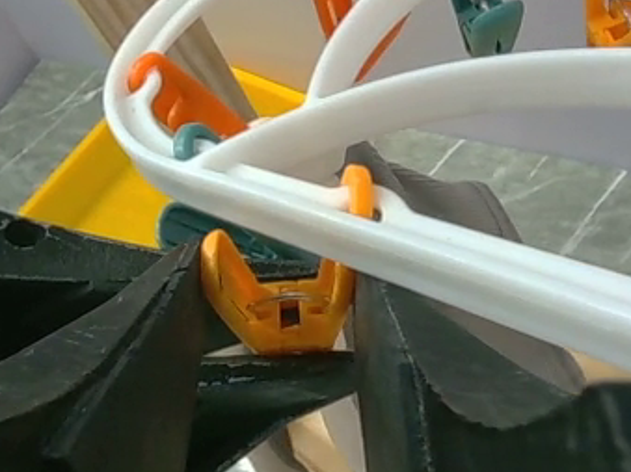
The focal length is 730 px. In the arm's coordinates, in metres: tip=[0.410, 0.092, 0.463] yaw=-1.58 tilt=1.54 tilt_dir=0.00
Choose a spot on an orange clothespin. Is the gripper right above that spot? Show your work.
Orange clothespin: at (285, 316)
Spot straight below the gripper: (276, 256)
Offset right in the picture ≈ -0.006 m
Offset up in the picture ≈ -0.003 m
Picture right, in the arm's axes = (cos(yaw), sin(yaw)) = (cos(-1.58), sin(-1.58)) = (-0.009, -1.000)
Picture up, in the arm's axes = (-sin(yaw), cos(yaw)) = (1.000, -0.009)
Move = offset right × picture right + offset up × picture up = -0.006 × (-0.009, -1.000) + (-0.003) × (1.000, -0.009) = (-0.003, 0.006) m
Goal = tip + move = (0.410, 0.092) + (-0.003, 0.006) = (0.407, 0.098) m
Distance to move = √((-0.003)² + 0.006²) = 0.007 m
Lined up (within 0.02 m)? 0.007 < 0.02, so yes
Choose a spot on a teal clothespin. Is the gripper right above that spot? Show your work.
Teal clothespin: at (183, 223)
Spot straight below the gripper: (276, 256)
Offset right in the picture ≈ -0.023 m
Offset up in the picture ≈ 0.014 m
Picture right, in the arm's axes = (cos(yaw), sin(yaw)) = (cos(-1.58), sin(-1.58)) = (-0.009, -1.000)
Picture up, in the arm's axes = (-sin(yaw), cos(yaw)) = (1.000, -0.009)
Move = offset right × picture right + offset up × picture up = -0.023 × (-0.009, -1.000) + 0.014 × (1.000, -0.009) = (0.014, 0.023) m
Goal = tip + move = (0.410, 0.092) + (0.014, 0.023) = (0.424, 0.115) m
Distance to move = √(0.014² + 0.023²) = 0.027 m
Lined up (within 0.02 m)? 0.027 ≥ 0.02, so no
